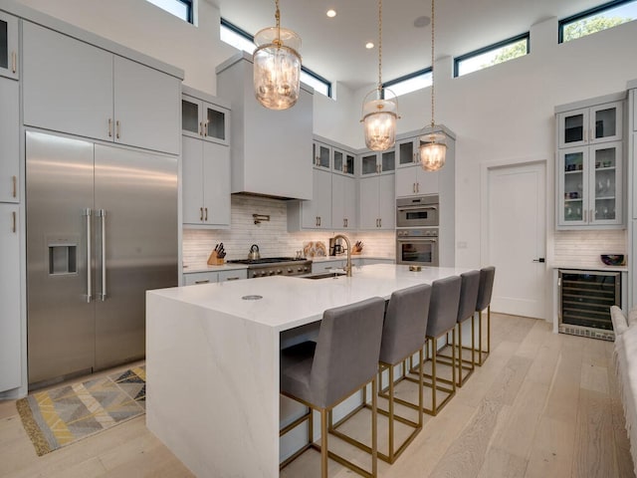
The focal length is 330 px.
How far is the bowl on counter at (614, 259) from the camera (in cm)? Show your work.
Endpoints: (600, 260), (625, 260)
Real span ≈ 30.3 cm
Span in the image = 625 − 600 = 25 px
Depth = focal length × real span ÷ span in the image = 330 × 30.3 ÷ 25 = 400.0 cm
